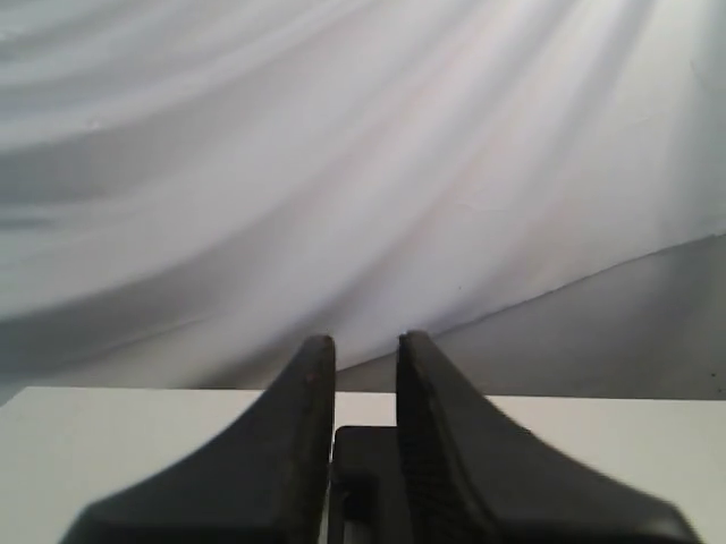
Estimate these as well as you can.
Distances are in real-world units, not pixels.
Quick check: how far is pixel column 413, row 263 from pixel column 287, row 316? Roughly 25.1 cm in a straight line.
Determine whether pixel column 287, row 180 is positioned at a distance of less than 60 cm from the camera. Nope
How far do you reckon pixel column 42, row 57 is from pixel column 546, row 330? About 98.5 cm, straight-line.
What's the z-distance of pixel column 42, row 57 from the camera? About 89.1 cm from the camera.
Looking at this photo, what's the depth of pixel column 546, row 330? Its depth is about 106.4 cm.
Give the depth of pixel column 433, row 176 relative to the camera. 97.8 cm.
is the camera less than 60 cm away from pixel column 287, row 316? Nope
